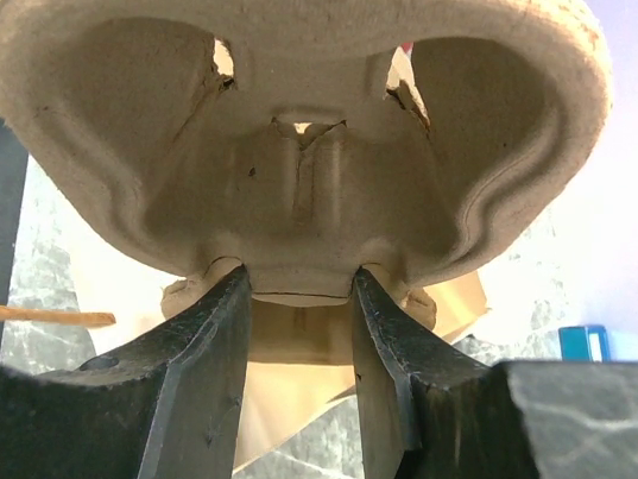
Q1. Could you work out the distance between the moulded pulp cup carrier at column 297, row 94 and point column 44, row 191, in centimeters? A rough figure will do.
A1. Approx. 38 cm

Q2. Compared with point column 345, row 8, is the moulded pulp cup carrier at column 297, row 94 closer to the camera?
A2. No

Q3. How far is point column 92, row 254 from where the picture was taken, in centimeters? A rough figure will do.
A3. Approx. 43 cm

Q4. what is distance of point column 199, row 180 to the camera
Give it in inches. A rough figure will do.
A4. Approx. 5 in

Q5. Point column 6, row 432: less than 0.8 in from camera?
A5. No

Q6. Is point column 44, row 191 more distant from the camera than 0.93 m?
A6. No

